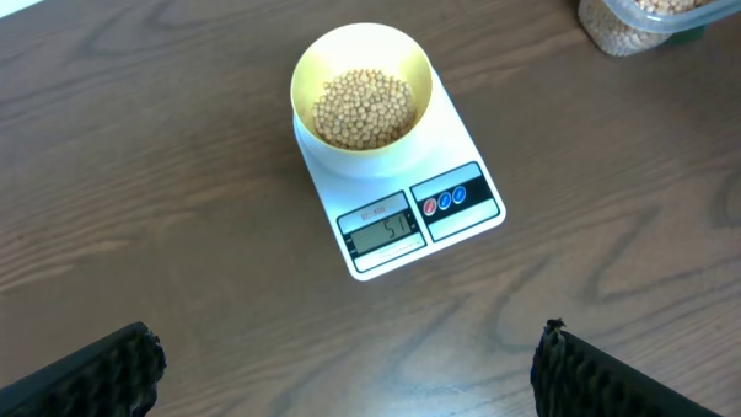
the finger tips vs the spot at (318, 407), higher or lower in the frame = higher
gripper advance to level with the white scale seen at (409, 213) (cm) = 25.5
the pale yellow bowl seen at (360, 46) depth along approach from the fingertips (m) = 0.315
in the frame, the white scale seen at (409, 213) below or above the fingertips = above
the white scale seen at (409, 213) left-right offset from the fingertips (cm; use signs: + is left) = -5.4
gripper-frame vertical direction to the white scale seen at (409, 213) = down
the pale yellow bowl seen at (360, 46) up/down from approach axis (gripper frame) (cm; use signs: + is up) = 4.8
